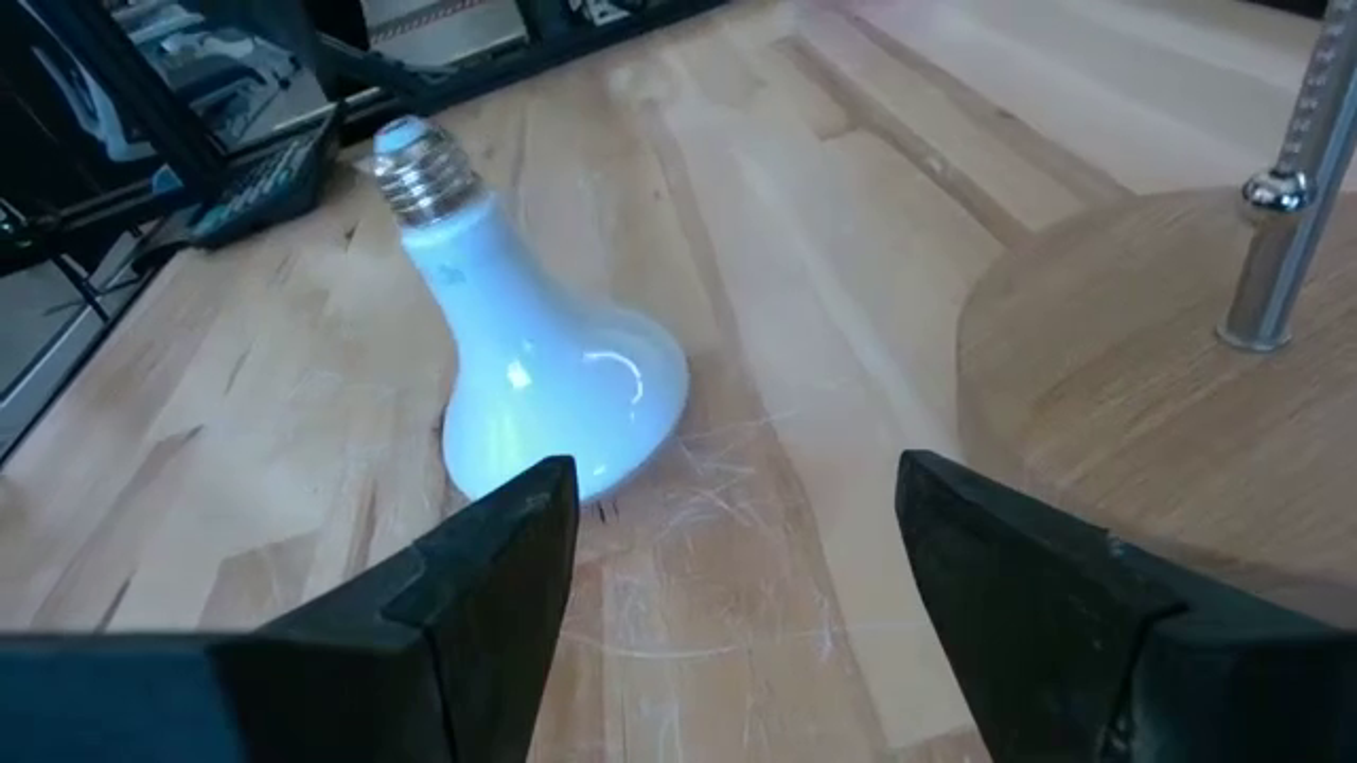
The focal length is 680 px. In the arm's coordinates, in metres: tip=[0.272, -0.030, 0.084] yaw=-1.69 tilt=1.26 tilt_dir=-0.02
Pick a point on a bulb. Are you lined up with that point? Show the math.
Bulb: pixel (539, 371)
Spot straight below the gripper: (820, 729)
Error right in the picture ≈ -0.063 m
Error up in the picture ≈ 0.092 m
Picture right, in the arm's axes = (cos(yaw), sin(yaw)) = (cos(-1.69), sin(-1.69)) = (-0.119, -0.993)
Picture up, in the arm's axes = (-sin(yaw), cos(yaw)) = (0.993, -0.119)
Move = error right * picture right + error up * picture up = -0.063 * (-0.119, -0.993) + 0.092 * (0.993, -0.119) = (0.099, 0.052) m
New position = tip + move = (0.272, -0.030) + (0.099, 0.052) = (0.371, 0.022) m
Distance to move = sqrt(0.099^2 + 0.052^2) = 0.112 m
Lined up (within 0.02 m)? 0.112 >= 0.02, so no
